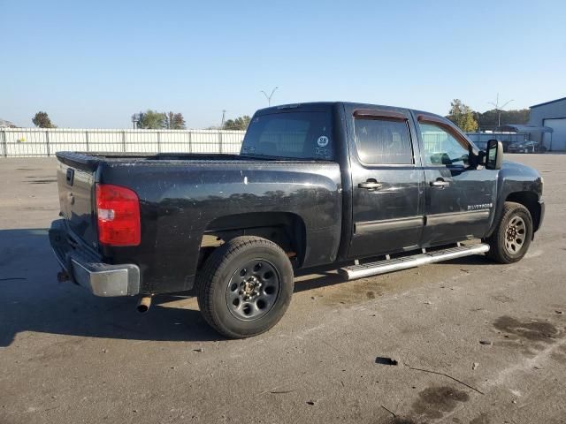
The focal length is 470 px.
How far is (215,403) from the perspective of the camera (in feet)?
9.53

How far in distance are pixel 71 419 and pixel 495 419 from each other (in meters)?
2.48

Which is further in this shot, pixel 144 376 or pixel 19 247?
pixel 19 247

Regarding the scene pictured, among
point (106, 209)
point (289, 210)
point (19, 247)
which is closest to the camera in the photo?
point (106, 209)

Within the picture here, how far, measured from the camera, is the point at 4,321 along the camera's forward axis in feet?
13.6

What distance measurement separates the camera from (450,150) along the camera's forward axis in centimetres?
531

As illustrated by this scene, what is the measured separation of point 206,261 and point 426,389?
1.84 meters

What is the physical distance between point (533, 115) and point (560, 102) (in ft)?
21.0

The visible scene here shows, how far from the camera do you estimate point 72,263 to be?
353 centimetres

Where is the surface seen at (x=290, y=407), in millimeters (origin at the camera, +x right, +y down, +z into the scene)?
(46, 1196, 2859)

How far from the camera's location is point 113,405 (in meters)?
2.85

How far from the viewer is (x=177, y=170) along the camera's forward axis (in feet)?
11.1

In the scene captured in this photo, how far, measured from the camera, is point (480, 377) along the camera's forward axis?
3.24 metres

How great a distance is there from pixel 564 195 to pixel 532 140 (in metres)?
65.1

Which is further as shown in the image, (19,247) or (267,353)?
(19,247)

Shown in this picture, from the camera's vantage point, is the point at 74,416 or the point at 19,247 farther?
the point at 19,247

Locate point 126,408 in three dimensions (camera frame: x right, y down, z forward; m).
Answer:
(-0.94, 1.19, 2.82)

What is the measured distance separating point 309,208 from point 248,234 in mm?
566

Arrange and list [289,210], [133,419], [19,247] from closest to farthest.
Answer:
[133,419], [289,210], [19,247]

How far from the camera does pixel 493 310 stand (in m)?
4.51

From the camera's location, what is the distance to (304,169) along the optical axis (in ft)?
13.1

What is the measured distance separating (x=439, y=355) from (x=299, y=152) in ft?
7.47

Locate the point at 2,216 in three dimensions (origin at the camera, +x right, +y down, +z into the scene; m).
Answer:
(-5.57, 0.10, 9.30)
